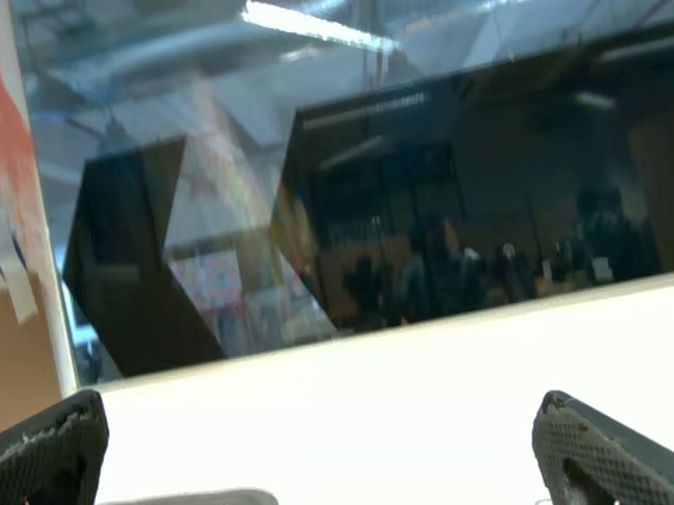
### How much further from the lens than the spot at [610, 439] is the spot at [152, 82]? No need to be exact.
about 30 inches

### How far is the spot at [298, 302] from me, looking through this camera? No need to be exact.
about 32 inches

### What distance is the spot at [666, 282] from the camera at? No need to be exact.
about 31 inches

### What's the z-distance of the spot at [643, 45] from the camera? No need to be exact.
about 32 inches

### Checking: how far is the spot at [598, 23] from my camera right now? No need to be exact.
about 32 inches

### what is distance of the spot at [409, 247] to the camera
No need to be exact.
about 32 inches

